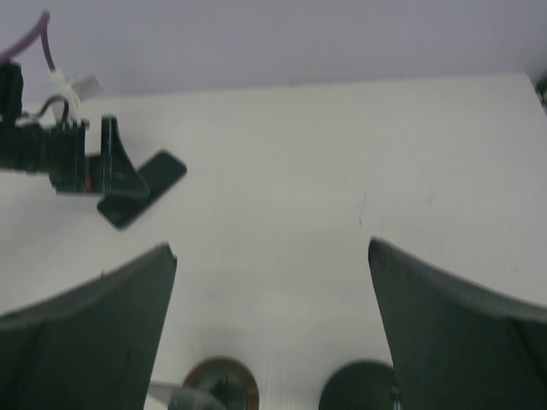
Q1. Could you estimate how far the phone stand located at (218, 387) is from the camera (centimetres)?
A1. 35.5 centimetres

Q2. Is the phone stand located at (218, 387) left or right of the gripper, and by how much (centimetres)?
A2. 5.9 centimetres to the left

